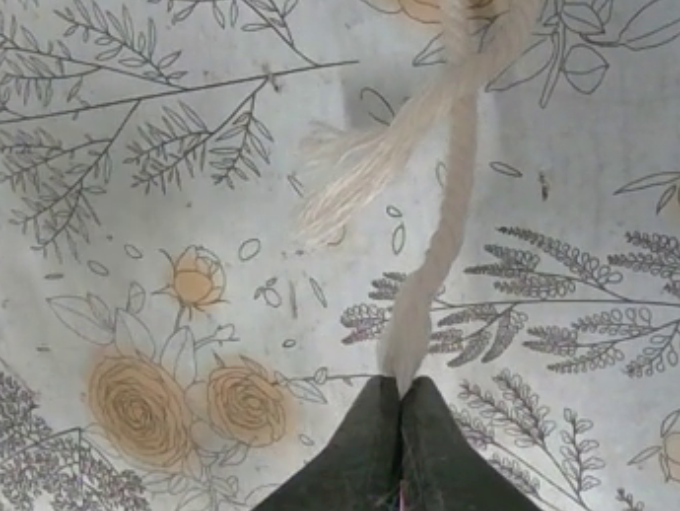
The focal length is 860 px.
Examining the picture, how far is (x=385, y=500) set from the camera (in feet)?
0.296

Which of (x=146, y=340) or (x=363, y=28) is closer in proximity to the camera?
(x=363, y=28)

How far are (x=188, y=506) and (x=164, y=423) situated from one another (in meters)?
0.030

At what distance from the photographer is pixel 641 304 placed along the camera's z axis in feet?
0.598

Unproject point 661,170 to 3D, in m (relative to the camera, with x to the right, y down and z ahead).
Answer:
(0.066, -0.017, 0.171)

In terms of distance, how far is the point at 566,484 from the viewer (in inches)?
8.11

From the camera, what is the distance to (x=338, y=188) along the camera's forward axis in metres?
0.208

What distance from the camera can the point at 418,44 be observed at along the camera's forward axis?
0.612ft

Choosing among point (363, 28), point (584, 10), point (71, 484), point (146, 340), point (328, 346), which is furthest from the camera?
point (71, 484)

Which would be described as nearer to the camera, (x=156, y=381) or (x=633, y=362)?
(x=633, y=362)

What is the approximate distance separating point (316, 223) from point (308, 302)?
0.073 ft

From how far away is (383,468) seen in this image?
0.319ft

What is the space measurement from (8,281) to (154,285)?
58 mm

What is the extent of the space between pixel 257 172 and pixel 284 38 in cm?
3.5

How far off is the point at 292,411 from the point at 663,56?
5.33 inches

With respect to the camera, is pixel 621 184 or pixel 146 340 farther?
pixel 146 340

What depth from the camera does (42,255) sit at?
264mm

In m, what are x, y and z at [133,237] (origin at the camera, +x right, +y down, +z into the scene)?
(-0.057, -0.005, 0.244)

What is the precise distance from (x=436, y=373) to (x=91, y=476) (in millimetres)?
139

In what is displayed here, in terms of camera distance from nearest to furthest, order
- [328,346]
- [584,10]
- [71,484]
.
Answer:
[584,10], [328,346], [71,484]

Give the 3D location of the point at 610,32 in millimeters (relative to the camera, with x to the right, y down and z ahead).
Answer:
(54, -44, 167)

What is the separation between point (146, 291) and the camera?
0.249 meters

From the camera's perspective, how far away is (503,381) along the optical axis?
0.205 m
